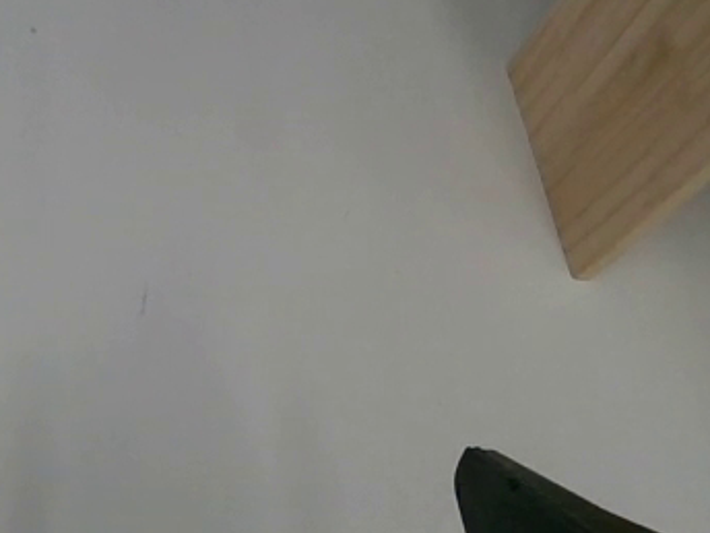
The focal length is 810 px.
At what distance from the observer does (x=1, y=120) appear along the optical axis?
0.47 metres

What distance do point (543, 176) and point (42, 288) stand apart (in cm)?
37.5

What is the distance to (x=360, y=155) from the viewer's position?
566 mm

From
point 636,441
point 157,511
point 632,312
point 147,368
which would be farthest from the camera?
point 632,312

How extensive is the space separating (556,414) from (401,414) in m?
0.11

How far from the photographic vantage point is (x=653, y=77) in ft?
1.77

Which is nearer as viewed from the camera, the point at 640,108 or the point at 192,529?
the point at 192,529

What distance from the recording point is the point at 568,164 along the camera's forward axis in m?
0.60

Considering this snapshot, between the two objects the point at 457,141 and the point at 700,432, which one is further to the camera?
the point at 457,141

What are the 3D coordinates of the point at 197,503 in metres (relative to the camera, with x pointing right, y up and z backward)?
(-0.078, -0.118, -0.386)

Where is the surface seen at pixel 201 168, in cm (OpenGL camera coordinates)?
(-9.7, 6.1, -50.6)

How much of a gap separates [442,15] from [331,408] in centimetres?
38.0

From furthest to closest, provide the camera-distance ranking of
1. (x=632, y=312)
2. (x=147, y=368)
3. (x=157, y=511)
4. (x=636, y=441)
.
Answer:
(x=632, y=312)
(x=636, y=441)
(x=147, y=368)
(x=157, y=511)

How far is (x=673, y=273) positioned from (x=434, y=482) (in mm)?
281

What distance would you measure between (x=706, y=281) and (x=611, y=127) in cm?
15.5

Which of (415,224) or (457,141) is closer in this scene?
(415,224)

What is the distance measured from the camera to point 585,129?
0.59 metres

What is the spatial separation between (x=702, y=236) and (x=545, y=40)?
0.19m

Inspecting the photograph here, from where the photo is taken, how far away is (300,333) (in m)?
0.47

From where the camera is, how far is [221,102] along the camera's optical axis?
54.4 centimetres

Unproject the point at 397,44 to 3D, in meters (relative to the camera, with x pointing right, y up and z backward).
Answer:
(0.030, 0.168, -0.648)

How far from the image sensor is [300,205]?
520mm

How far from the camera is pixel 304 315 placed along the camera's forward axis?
1.561 feet
